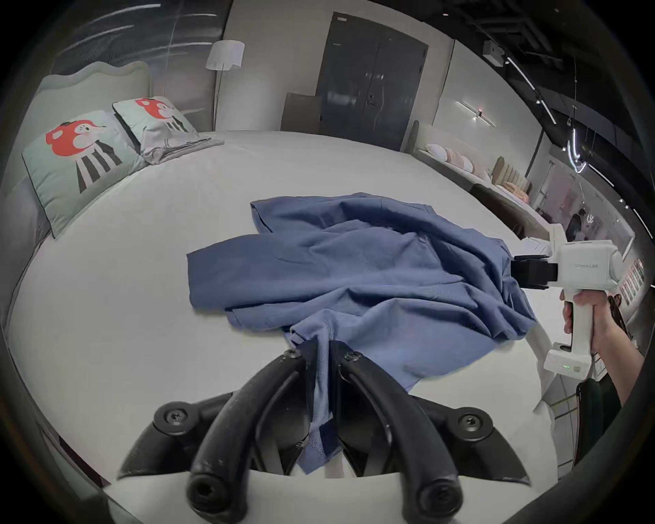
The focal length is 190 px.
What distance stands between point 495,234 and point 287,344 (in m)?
0.648

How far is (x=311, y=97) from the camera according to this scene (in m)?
1.480

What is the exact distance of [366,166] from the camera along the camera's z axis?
60.7 cm

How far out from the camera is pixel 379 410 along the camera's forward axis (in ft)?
0.183

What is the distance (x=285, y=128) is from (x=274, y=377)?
81.43 inches

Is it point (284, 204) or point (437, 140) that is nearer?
point (284, 204)

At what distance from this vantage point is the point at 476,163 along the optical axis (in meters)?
2.419

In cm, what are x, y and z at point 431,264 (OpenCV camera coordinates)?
(13.3, 0.4, 22.9)

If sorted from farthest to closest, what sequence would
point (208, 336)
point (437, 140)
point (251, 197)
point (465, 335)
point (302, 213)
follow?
point (437, 140)
point (251, 197)
point (302, 213)
point (465, 335)
point (208, 336)

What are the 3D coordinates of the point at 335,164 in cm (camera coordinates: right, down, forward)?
(2.2, -30.1, 55.0)

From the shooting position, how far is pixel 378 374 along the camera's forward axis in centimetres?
7.3

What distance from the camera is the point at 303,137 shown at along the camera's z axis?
89.2 centimetres

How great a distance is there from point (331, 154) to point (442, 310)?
26.28 inches

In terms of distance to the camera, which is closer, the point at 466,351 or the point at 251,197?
the point at 466,351

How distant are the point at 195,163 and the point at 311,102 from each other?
5.579 ft

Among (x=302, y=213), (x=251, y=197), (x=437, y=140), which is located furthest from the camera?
(x=437, y=140)

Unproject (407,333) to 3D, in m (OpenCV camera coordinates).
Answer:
(0.070, 0.063, 0.154)

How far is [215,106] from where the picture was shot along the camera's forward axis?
5.572ft

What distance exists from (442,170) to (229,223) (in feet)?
8.303

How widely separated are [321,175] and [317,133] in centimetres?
164.4

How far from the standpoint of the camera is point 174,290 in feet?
0.514

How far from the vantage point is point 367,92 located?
6.461 feet

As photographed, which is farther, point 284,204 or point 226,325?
point 284,204
